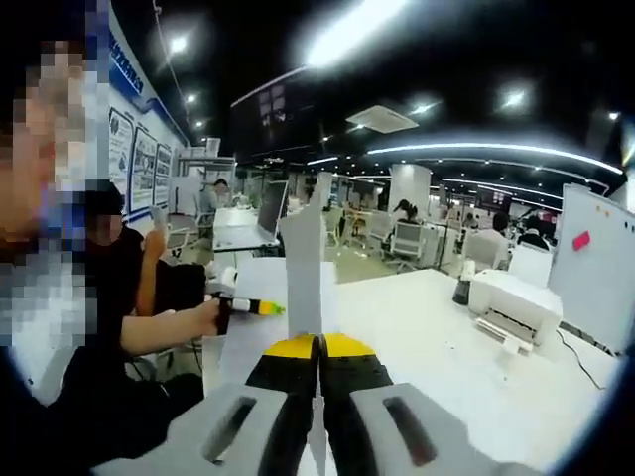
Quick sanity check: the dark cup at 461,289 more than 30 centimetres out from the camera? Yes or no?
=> Yes
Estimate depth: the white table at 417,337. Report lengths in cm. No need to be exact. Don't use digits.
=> Forty-nine centimetres
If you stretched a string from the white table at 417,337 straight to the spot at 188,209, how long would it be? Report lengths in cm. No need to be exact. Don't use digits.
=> Four hundred forty-six centimetres
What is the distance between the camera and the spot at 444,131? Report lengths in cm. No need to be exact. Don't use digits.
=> Two hundred ninety-nine centimetres
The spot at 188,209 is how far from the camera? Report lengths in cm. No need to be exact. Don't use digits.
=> Three hundred sixty-eight centimetres
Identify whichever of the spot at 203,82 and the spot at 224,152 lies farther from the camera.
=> The spot at 224,152
